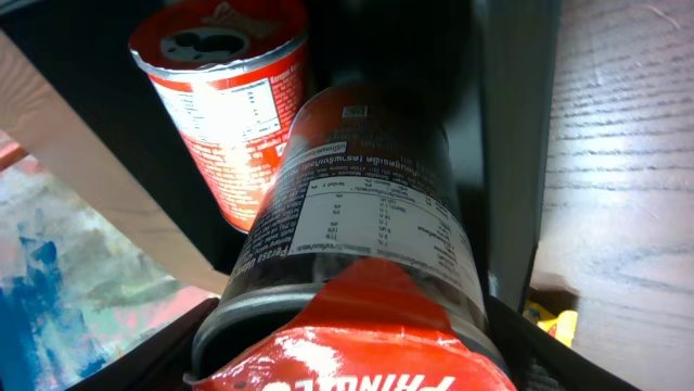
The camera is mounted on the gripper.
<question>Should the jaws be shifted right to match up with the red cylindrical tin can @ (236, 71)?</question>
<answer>no</answer>
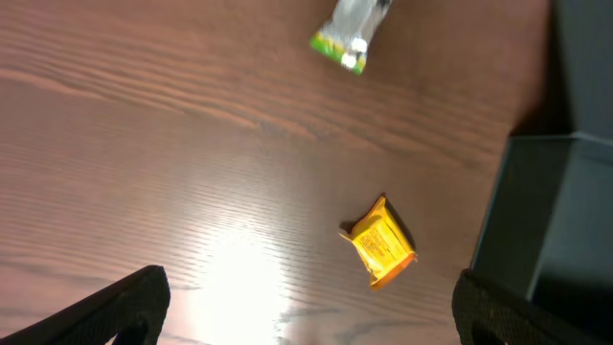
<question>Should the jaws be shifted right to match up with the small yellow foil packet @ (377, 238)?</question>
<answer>yes</answer>
